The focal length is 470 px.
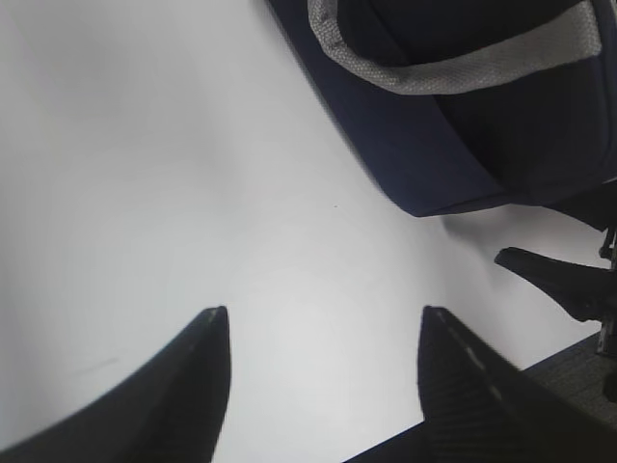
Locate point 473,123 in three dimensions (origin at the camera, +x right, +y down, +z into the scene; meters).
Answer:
(0.087, -0.049, 0.253)

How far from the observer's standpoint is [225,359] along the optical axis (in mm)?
113

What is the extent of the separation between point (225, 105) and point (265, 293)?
5.63 inches

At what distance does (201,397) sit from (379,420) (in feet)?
1.07

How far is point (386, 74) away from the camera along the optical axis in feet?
0.82

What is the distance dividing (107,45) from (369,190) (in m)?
0.21

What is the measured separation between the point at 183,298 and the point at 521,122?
0.25 m

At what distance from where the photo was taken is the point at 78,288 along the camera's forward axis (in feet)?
1.09

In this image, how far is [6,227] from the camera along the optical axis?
32.2cm

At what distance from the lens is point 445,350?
0.10m

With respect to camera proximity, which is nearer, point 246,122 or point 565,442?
point 565,442

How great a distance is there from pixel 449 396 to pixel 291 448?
313 mm

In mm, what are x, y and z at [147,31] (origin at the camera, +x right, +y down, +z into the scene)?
(-112, -129, 333)

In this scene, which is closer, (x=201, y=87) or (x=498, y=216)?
(x=201, y=87)

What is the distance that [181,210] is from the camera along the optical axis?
1.131 ft

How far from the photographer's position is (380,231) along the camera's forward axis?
37.6 cm

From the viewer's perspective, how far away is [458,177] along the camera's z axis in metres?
0.29

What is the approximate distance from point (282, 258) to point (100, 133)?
0.16 meters

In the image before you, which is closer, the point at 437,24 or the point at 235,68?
the point at 437,24

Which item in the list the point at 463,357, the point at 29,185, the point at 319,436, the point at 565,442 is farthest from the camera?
the point at 319,436

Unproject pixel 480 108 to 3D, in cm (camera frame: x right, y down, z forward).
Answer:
(8.6, -5.4, 24.0)

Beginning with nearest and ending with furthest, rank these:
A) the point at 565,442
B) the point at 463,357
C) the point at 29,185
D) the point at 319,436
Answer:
the point at 565,442 → the point at 463,357 → the point at 29,185 → the point at 319,436

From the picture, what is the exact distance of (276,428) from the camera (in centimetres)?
36.8
